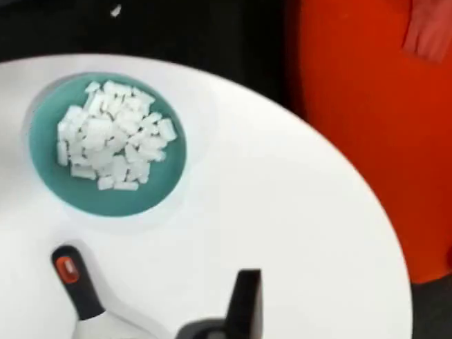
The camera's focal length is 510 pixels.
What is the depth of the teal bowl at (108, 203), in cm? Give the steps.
Physical size ≈ 17.7 cm
Edge pixels: (107, 73), (107, 216)
Size in the image = 216 − 73 = 143 px
Distance = focal length × physical size / size in the image = 510 × 17.7 / 143 = 63.1 cm
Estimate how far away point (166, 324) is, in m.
0.767
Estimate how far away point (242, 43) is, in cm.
143.5
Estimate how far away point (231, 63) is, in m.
1.444
